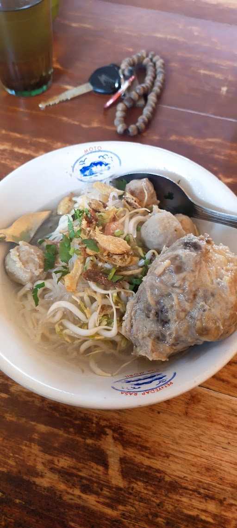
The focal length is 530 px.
**Before I do anything, I need to know how wide the metal key blade is. Reply in plain English.**
0.3in wide.

**Can I get the width of the small meatball near [25, 263]? Reply in plain English.**
Roughly 1.1in.

**The car key — real length? Reply in plain English.**
Around 3.1in long.

**Longest side of the metal key blade — how long? Reply in plain English.**
2.0in end to end.

**Of the two, the metal key blade and the small meatball near [25, 263], which one is farther back? Reply in plain English.**
That's the metal key blade.

